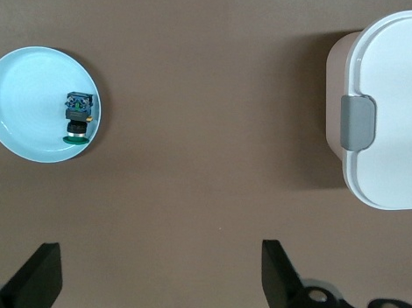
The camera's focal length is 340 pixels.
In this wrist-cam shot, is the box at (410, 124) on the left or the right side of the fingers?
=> The box at (410, 124) lies to the gripper's right.
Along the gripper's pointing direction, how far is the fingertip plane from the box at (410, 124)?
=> The approach-axis offset between the TCP and the box at (410, 124) is 0.225 m.
